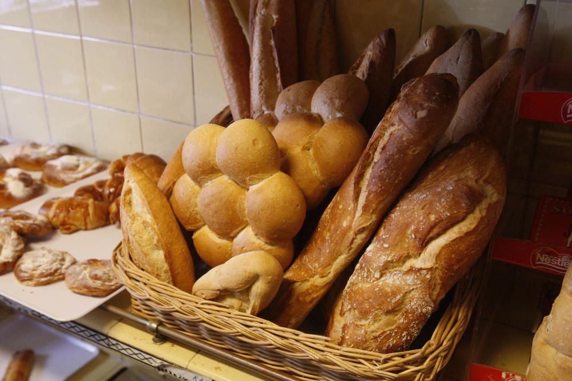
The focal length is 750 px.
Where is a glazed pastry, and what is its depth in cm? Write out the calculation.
Pixel: (75, 213)
Opposite edges: (39, 212), (108, 215)
Span in pixels = sqrt((108 - 39)^2 + (215 - 212)^2) = 69 px
Real span ≈ 11.5 cm
Distance from the camera = focal length * real span / span in pixels = 750 * 11.5 / 69 = 125.0 cm
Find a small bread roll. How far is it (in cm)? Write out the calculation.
Pixel: (242, 282)
Opposite edges: (193, 292), (283, 274)
Span in pixels = sqrt((283 - 193)^2 + (292 - 274)^2) = 92 px
Real span ≈ 11.0 cm
Distance from the camera = focal length * real span / span in pixels = 750 * 11.0 / 92 = 89.7 cm
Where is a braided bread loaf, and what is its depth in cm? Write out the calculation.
Pixel: (237, 193)
Opposite edges: (205, 125), (283, 267)
Span in pixels = sqrt((283 - 205)^2 + (267 - 125)^2) = 162 px
Real span ≈ 20.1 cm
Distance from the camera = focal length * real span / span in pixels = 750 * 20.1 / 162 = 93.1 cm
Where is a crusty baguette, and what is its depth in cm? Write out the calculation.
Pixel: (367, 194)
Opposite edges: (279, 324), (449, 74)
Span in pixels = sqrt((449 - 279)^2 + (324 - 74)^2) = 302 px
Real span ≈ 35.0 cm
Distance from the camera = focal length * real span / span in pixels = 750 * 35.0 / 302 = 86.9 cm
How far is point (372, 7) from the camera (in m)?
1.06
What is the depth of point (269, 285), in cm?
88.7
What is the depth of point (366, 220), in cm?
87.2
